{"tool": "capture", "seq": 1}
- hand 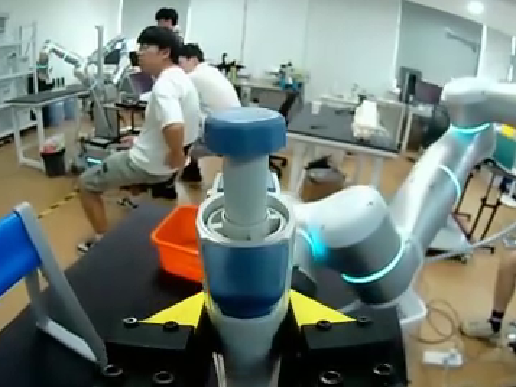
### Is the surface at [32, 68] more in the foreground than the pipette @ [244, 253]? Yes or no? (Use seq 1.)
No.

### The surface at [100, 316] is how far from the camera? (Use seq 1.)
Around 47.1 centimetres.

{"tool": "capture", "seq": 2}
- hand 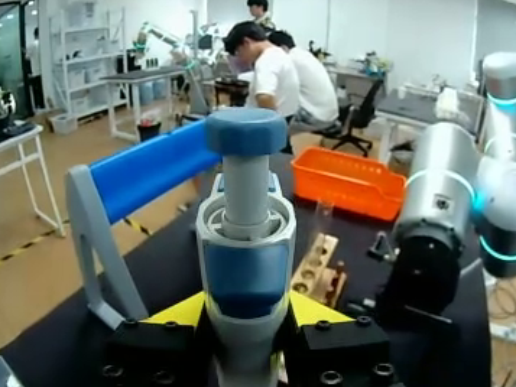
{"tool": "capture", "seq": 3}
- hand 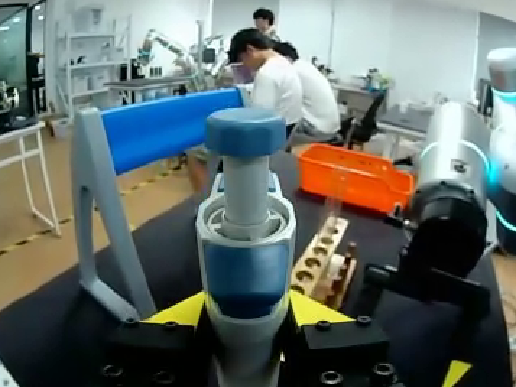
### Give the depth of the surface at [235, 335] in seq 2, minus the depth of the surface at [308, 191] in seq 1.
-227.6 centimetres.

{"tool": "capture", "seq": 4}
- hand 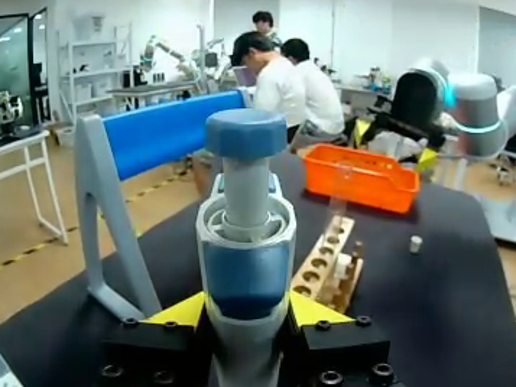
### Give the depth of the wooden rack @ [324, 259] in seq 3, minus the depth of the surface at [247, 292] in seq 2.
31.0 centimetres.

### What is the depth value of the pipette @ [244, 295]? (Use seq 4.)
Around 7.7 centimetres.

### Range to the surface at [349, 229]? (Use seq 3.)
Around 62.3 centimetres.

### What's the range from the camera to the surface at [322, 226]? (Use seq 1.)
Around 39.0 centimetres.

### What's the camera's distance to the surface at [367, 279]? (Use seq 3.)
Around 27.5 centimetres.

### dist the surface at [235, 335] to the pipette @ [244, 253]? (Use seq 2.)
Around 3.3 centimetres.

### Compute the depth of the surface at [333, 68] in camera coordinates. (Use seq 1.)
Around 462.1 centimetres.

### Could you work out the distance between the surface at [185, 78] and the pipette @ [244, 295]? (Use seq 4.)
Around 418.9 centimetres.

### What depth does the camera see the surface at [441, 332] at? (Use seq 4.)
Around 35.0 centimetres.

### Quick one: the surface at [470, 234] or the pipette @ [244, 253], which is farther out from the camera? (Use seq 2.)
The surface at [470, 234].

